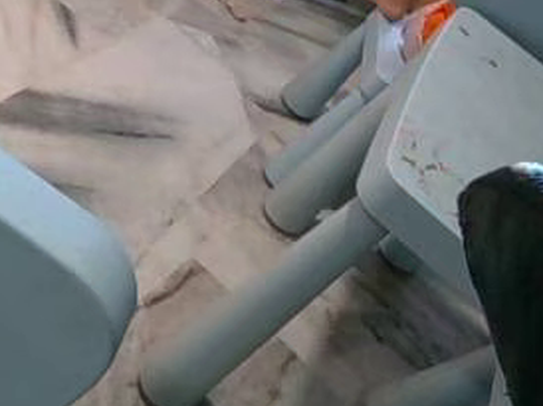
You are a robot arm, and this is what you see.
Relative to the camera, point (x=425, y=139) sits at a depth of 88 cm.
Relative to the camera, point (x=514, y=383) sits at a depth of 10 cm.
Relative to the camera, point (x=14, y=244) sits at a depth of 26 cm.
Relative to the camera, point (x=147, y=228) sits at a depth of 123 cm.
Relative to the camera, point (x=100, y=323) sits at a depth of 27 cm.
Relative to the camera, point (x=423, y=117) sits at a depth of 91 cm.
